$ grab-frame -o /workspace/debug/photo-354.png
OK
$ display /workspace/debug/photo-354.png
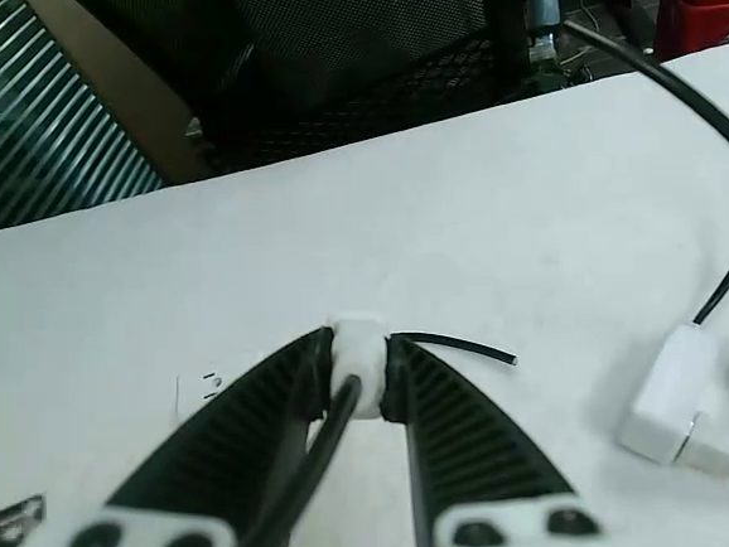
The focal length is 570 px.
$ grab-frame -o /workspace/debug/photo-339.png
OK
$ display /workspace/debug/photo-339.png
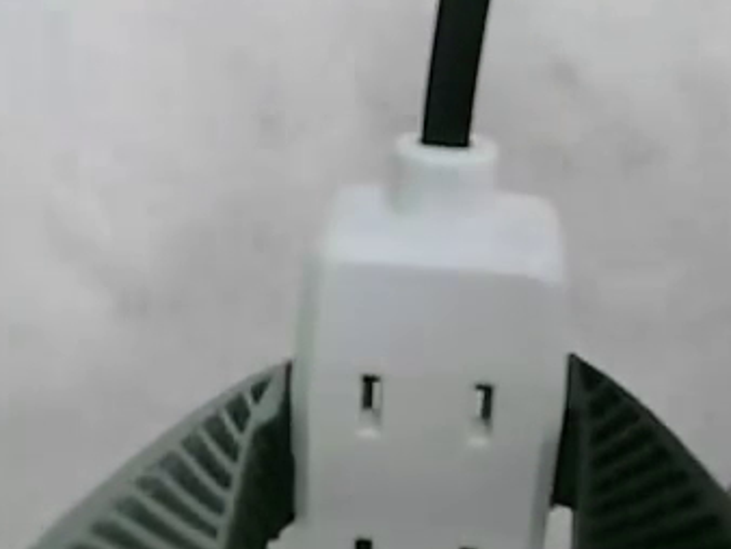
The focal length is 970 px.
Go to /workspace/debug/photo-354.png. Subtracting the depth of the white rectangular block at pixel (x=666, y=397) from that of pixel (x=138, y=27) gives 41.9 cm.
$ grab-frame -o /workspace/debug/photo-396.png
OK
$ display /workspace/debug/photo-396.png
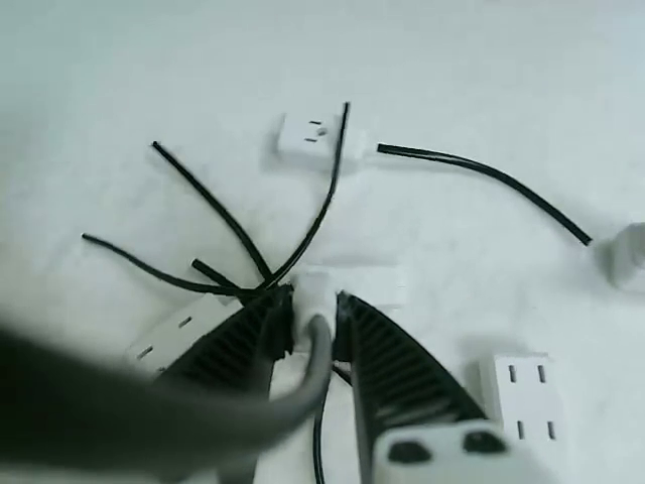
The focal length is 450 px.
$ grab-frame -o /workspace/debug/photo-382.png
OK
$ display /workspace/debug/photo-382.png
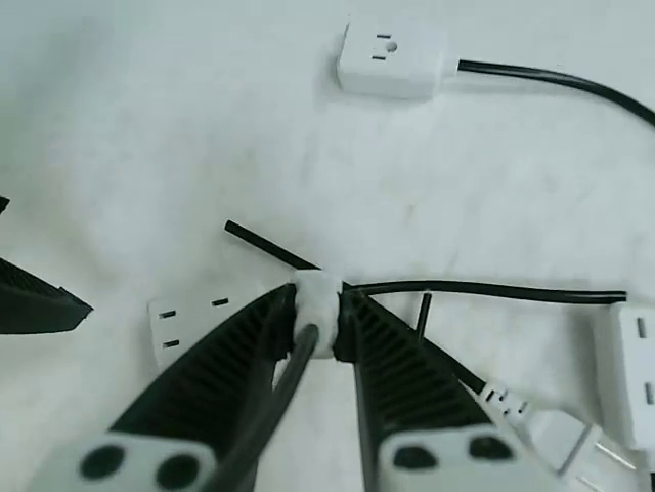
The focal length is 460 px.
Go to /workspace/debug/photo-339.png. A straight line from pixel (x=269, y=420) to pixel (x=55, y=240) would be 8.2 cm long.
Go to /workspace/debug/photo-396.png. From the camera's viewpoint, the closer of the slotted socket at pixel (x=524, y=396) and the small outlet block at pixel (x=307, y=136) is the slotted socket.
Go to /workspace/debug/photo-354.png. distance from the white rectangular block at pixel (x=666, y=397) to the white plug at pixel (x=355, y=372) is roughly 14.6 cm
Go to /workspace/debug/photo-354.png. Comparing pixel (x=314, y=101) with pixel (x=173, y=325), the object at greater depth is pixel (x=314, y=101).
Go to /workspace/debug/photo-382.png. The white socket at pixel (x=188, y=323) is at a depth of 21.3 cm.
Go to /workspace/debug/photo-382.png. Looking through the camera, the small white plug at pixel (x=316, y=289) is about 13.1 cm away.
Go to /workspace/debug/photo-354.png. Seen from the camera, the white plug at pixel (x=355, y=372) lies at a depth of 12.5 cm.
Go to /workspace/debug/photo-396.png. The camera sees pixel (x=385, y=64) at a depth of 31.7 cm.
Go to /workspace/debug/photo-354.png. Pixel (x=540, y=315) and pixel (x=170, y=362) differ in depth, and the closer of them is pixel (x=540, y=315).
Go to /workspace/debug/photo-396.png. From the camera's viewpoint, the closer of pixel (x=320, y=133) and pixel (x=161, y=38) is pixel (x=320, y=133).
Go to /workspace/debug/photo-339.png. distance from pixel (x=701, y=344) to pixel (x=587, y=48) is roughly 5.4 cm
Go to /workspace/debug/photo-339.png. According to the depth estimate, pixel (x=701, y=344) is 16.5 cm from the camera.
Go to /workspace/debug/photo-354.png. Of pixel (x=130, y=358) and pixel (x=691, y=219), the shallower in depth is pixel (x=691, y=219).
